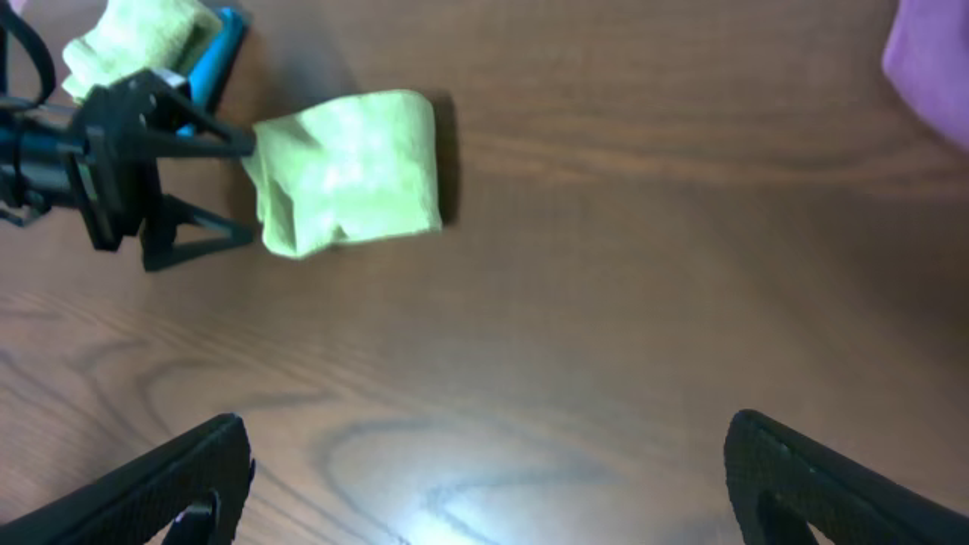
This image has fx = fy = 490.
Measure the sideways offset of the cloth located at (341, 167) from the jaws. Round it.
11 centimetres to the left

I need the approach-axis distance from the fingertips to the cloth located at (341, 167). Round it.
29 centimetres

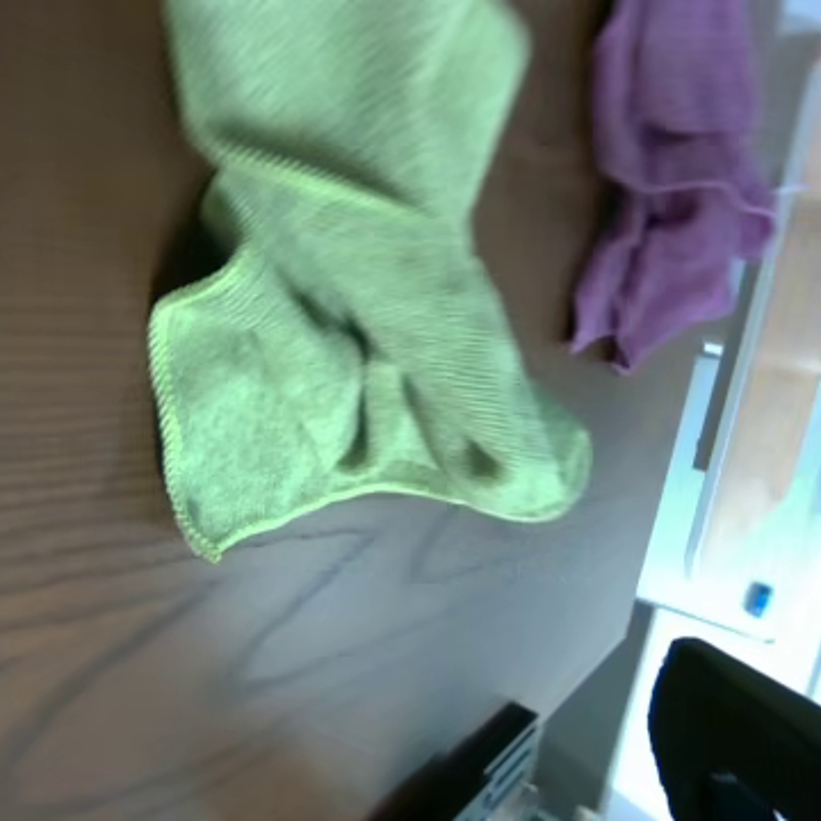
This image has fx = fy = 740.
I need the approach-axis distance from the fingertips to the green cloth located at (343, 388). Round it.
17 centimetres

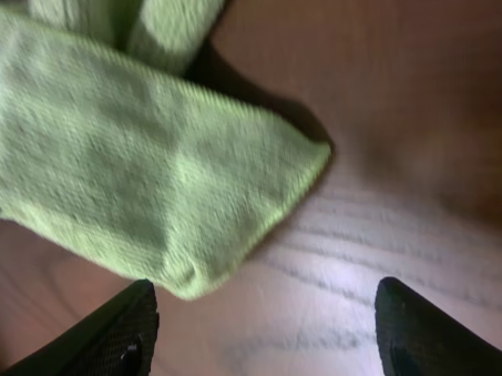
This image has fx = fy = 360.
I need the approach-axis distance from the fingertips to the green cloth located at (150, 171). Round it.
6 centimetres

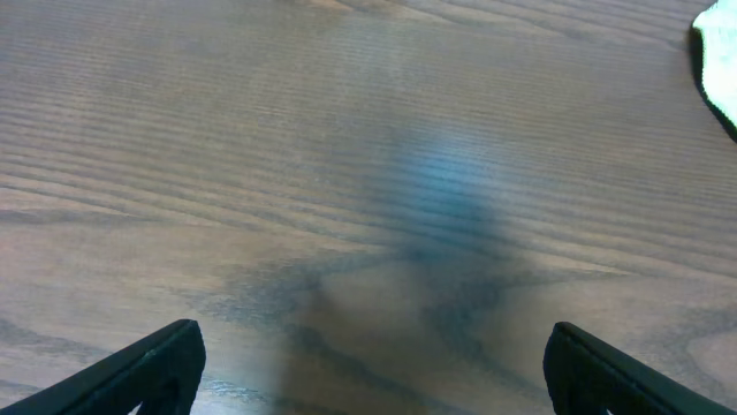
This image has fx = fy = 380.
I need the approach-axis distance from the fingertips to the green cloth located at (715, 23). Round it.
25 centimetres

